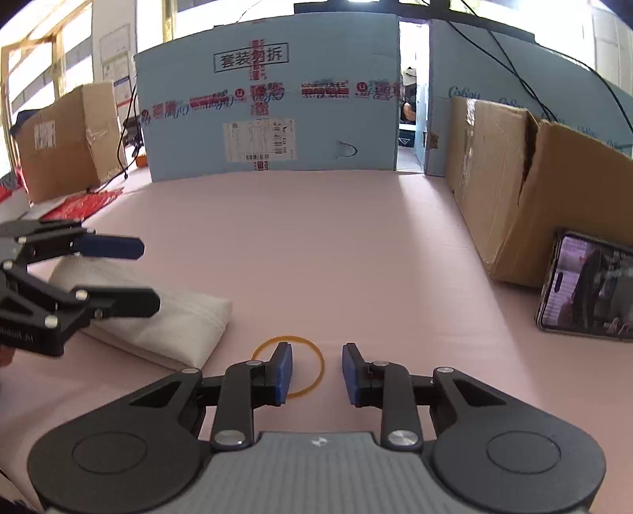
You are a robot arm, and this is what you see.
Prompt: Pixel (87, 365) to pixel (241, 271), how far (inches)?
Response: Roughly 6.1 in.

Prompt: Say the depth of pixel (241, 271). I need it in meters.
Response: The depth is 0.253 m.

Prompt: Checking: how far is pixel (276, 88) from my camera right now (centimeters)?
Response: Maybe 41.0 cm.

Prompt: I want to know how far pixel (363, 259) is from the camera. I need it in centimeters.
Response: Around 26.1 cm.

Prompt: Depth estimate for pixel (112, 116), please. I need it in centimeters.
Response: 56.8 cm or so.

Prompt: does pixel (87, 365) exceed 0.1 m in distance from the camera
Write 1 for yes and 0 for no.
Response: 1

